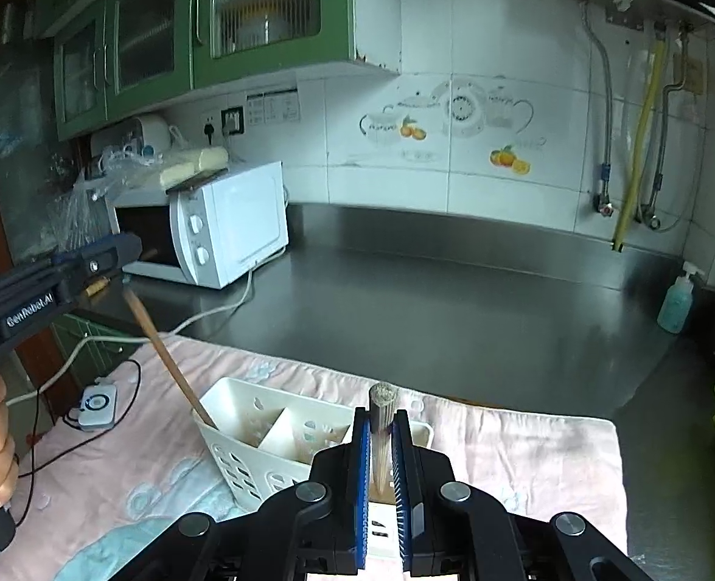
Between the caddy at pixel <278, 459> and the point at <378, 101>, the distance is 873mm.
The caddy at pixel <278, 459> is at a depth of 247mm.
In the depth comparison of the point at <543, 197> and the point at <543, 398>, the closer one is the point at <543, 398>.
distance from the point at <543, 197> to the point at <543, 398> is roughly 543mm
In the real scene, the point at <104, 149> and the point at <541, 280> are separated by 1427mm, point to point.
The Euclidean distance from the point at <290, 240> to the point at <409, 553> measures 1094mm.
